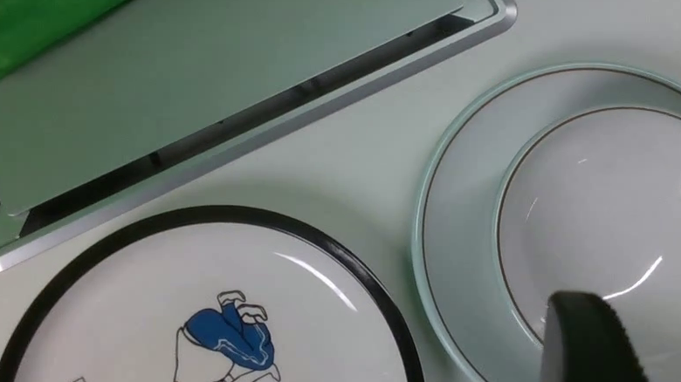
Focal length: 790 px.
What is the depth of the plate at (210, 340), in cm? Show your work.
Actual size ≈ 16.9 cm
Edge pixels: (15, 330), (408, 330)
Size in the image = 408 − 15 = 393 px
Depth = focal length × actual size / size in the image = 790 × 16.9 / 393 = 34.0 cm
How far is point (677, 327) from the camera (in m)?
0.373
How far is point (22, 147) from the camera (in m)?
0.378
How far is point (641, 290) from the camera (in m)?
0.378
